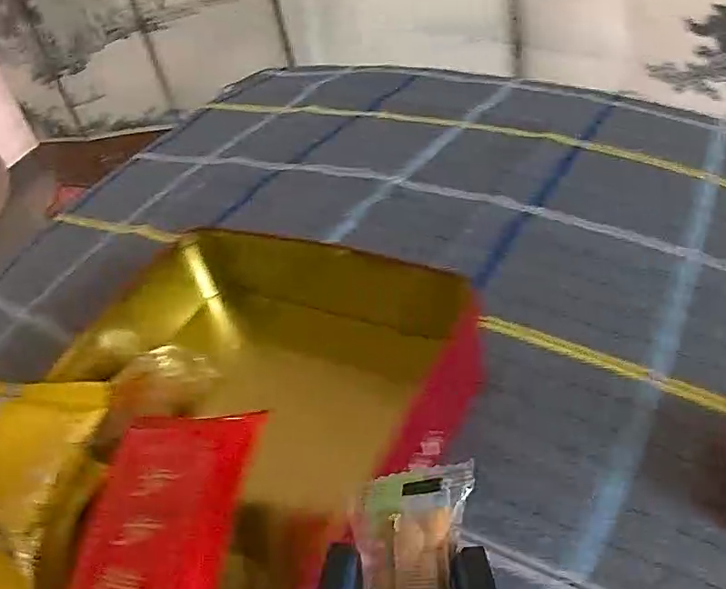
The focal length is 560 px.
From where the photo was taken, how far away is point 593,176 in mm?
369

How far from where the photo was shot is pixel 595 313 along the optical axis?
0.882ft

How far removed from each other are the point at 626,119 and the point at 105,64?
5.144 ft

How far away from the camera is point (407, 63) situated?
1.087 m

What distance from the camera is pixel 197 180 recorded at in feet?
1.557

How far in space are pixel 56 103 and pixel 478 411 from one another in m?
2.037

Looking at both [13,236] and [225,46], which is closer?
[225,46]

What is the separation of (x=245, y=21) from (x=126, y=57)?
1.612ft

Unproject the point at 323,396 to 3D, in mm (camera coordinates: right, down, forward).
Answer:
(-19, 48, 259)

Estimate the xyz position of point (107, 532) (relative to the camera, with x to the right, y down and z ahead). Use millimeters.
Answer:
(-87, 74, 159)

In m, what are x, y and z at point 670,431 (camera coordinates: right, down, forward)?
(0.132, 0.054, 0.208)

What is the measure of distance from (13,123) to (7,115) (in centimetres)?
5.7

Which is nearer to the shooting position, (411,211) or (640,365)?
(640,365)

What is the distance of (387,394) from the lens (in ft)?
0.827

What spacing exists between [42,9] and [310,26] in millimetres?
1012

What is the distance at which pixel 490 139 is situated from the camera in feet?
1.416

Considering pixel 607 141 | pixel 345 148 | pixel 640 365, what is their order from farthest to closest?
pixel 345 148
pixel 607 141
pixel 640 365

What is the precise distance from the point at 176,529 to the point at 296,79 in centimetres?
59.0

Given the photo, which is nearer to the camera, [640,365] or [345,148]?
[640,365]

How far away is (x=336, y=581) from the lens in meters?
0.089

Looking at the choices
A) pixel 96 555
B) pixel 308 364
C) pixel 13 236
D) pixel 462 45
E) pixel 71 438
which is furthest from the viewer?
pixel 13 236

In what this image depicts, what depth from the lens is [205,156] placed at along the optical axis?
20.16 inches

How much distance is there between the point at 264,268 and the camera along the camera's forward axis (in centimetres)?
29.7
